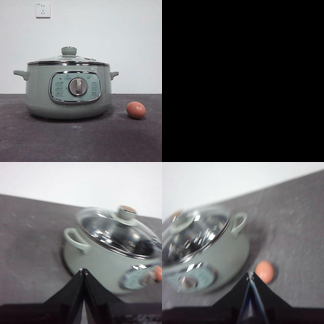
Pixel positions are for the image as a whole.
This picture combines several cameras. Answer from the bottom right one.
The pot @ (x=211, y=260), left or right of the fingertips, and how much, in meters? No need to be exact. 0.08 to the left
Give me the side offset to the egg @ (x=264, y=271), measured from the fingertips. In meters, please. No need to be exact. 0.03 to the right
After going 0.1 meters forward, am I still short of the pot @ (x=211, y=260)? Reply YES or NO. YES
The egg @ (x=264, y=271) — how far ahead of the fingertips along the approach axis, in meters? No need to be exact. 0.20
